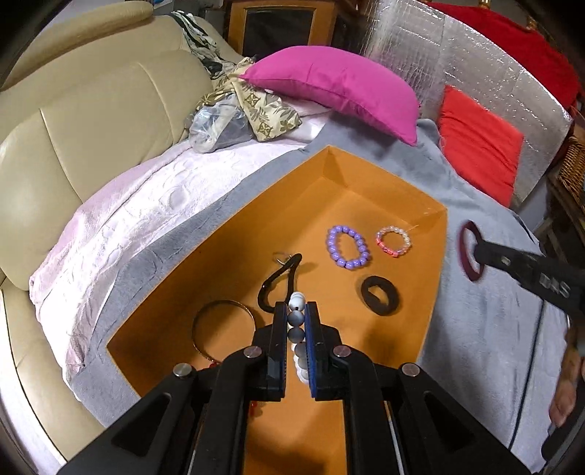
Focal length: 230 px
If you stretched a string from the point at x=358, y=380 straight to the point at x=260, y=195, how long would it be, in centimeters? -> 19.5 centimeters.
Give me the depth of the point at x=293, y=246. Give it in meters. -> 0.256 meters.
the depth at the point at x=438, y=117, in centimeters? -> 62.6 centimeters.
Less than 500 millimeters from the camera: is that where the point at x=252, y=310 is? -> Yes.
